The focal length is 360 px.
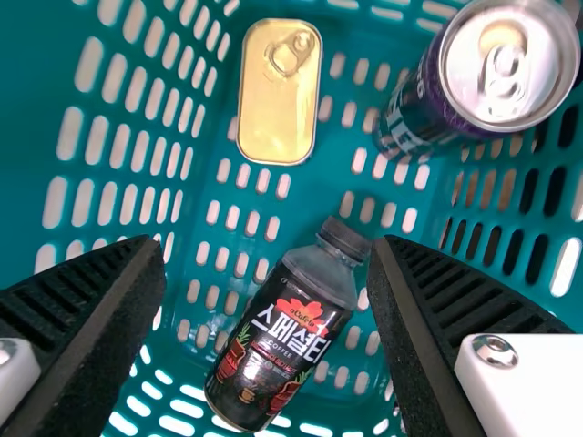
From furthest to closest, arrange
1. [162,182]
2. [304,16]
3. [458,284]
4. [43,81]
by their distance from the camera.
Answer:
[304,16]
[162,182]
[43,81]
[458,284]

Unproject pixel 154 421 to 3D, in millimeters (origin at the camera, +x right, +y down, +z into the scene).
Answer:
(-97, 147, 249)

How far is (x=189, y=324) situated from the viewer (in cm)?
31.9

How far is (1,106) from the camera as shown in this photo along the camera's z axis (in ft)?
0.43

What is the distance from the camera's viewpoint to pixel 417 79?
16.6 centimetres

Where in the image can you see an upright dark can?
(506,63)

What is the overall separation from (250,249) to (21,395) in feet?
0.82

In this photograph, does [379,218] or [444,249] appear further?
[379,218]

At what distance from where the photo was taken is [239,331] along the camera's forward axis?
253mm

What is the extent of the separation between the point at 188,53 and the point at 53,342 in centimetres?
21.4

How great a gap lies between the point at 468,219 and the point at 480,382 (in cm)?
19.6

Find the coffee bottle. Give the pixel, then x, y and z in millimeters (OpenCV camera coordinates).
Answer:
[283, 332], at (-5, 81, 239)

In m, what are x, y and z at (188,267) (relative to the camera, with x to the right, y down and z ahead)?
(-0.092, 0.048, 0.315)

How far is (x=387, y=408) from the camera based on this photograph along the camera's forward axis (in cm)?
27.6

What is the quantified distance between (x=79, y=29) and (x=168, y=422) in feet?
0.82

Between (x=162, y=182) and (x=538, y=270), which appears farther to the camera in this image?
(x=162, y=182)

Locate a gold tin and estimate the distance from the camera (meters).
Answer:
[280,90], 0.248 meters

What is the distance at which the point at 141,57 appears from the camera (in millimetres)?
197

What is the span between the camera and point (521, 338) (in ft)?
0.22

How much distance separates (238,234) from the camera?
31.1cm
